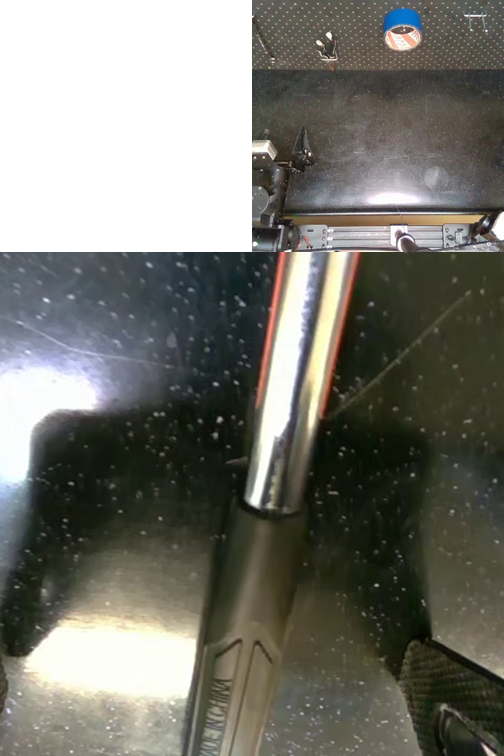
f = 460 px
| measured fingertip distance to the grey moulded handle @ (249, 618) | 15 millimetres. |
